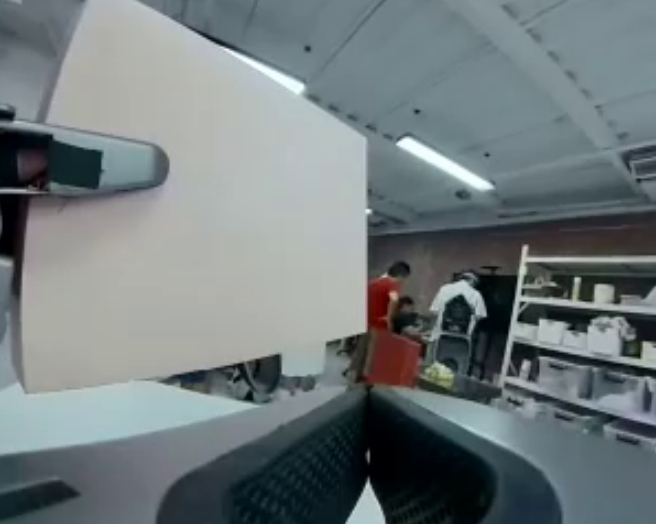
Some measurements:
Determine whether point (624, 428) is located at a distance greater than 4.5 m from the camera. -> No.
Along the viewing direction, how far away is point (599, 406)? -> Roughly 2.19 m.
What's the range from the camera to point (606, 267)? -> Roughly 2.64 m.
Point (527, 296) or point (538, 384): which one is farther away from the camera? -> Point (527, 296).
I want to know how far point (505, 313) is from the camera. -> Roughly 3.83 m.
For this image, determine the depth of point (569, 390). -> Roughly 2.48 m.
